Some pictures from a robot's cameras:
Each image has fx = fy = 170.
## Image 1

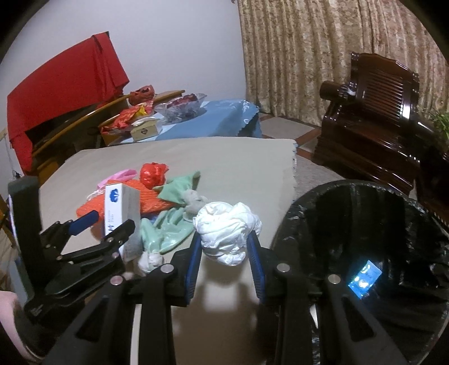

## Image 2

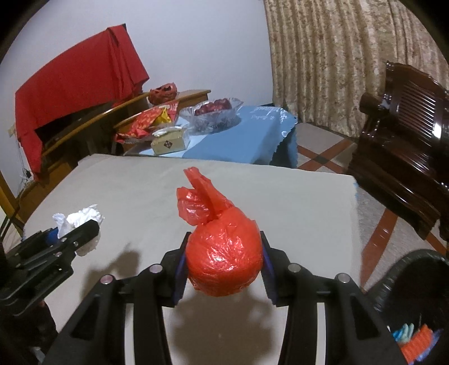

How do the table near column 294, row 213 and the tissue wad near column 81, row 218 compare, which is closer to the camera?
the tissue wad

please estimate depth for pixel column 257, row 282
around 20.8 cm

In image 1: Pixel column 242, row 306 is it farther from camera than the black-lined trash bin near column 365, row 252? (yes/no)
no

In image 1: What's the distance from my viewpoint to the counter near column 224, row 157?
around 41.2 cm

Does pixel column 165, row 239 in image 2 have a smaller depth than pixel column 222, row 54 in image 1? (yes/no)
yes

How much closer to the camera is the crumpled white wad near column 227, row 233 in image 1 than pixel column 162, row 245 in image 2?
16.4 cm

